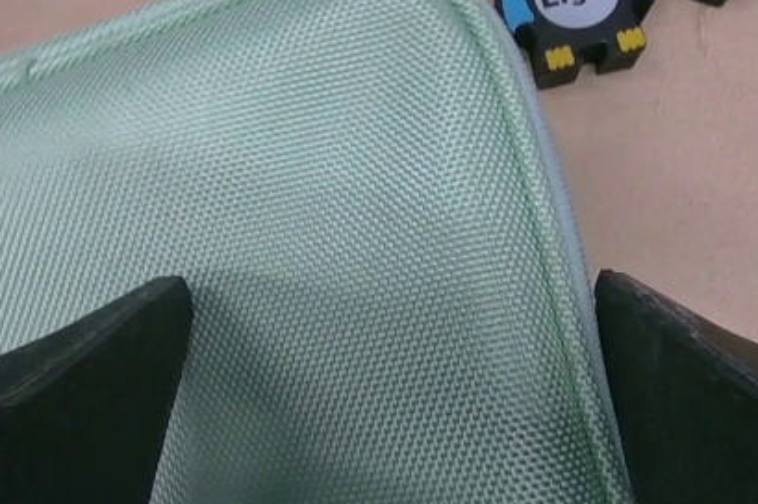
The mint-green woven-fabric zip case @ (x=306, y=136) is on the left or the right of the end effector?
Left
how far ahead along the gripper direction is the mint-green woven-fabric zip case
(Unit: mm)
27 millimetres
